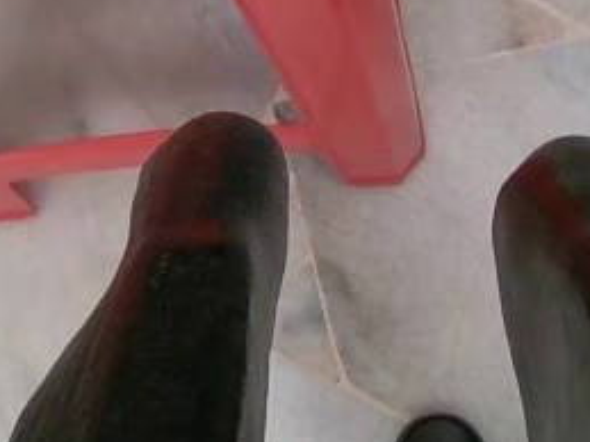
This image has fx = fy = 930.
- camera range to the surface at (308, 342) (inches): 26
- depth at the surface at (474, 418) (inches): 25
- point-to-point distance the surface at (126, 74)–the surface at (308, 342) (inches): 10
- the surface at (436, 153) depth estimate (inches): 26
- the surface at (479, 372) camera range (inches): 26
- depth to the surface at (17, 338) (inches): 27
